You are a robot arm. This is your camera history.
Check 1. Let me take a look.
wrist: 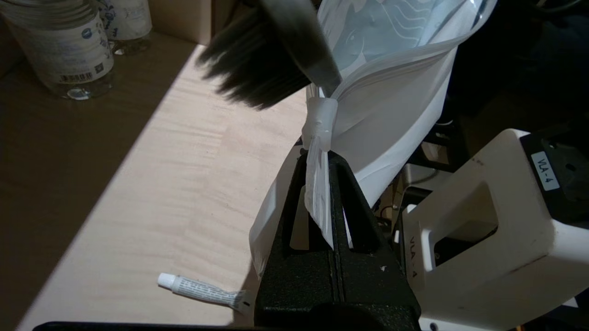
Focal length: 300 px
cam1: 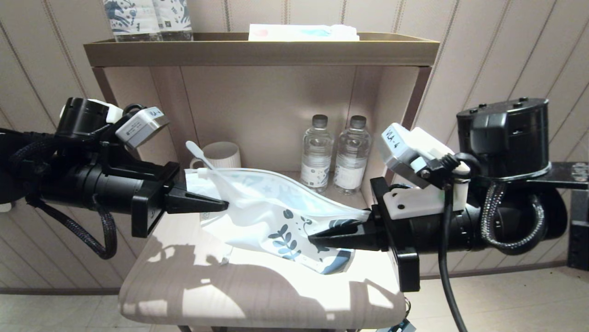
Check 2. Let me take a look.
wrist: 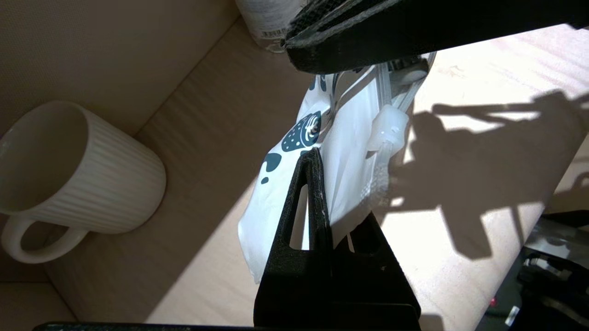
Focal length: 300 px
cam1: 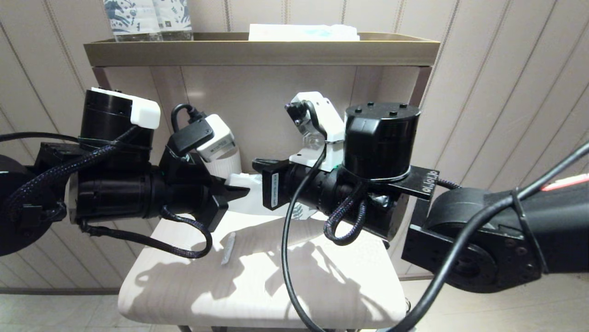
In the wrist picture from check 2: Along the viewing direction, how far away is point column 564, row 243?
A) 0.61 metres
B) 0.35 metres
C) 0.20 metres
A) 0.61 metres

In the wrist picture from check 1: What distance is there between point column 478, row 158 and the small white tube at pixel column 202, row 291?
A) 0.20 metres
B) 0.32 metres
B) 0.32 metres

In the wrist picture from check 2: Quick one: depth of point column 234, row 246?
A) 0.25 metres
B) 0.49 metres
A) 0.25 metres

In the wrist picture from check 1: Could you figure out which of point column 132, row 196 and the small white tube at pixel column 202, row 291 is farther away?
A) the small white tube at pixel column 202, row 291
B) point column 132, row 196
B) point column 132, row 196

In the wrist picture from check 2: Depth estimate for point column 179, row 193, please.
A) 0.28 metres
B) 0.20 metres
A) 0.28 metres

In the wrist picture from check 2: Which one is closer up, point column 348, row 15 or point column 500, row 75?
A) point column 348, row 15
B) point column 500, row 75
A) point column 348, row 15

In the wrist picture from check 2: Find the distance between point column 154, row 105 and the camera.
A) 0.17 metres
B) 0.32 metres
B) 0.32 metres

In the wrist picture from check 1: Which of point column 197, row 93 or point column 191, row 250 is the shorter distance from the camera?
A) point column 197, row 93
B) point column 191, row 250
B) point column 191, row 250

